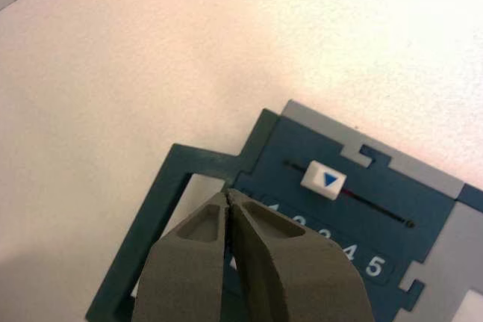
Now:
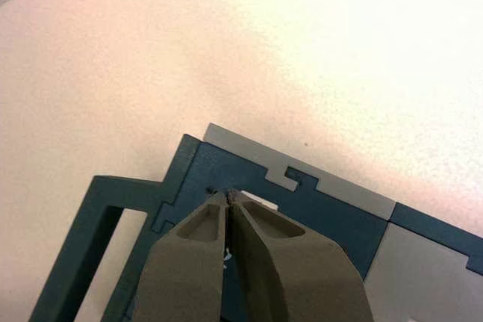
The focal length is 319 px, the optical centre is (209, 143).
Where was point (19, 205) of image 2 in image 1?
[70, 171]
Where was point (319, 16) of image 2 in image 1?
[377, 2]
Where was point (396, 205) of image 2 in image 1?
[465, 185]
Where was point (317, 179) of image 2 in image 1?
[390, 158]
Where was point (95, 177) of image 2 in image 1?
[174, 145]
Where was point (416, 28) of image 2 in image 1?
[474, 19]
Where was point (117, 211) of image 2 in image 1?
[189, 178]
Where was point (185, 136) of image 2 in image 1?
[264, 109]
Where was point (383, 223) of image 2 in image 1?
[450, 201]
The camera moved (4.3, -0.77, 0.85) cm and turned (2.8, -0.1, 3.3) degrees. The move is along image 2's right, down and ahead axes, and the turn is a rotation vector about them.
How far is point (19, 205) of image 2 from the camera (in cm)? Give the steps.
Same point in image 1: (70, 171)
Lens distortion: small
Without the rotation = (70, 171) rotated by (-2.8, 0.1, -3.3) degrees = (72, 195)
Shift in x = 72 - 19 = 53 px
Pixels from centre = 72 - 209 = -137 px
Depth = (focal length * move right - pixels from centre * move ahead) / shift = (319 * 4.3 - (-137) * 0.85) / 53 = (1371.7 - (-116.45)) / 53 = 1488.15 / 53 = 28.1 cm
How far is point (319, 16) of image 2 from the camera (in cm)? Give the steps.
Same point in image 1: (377, 2)
Lens distortion: small
Without the rotation = (377, 2) rotated by (-2.8, 0.1, -3.3) degrees = (366, 11)
Shift in x = 366 - 319 = 47 px
Pixels from centre = 366 - 209 = 157 px
Depth = (focal length * move right - pixels from centre * move ahead) / shift = (319 * 4.3 - 157 * 0.85) / 47 = (1371.7 - 133.45) / 47 = 1238.25 / 47 = 26.3 cm
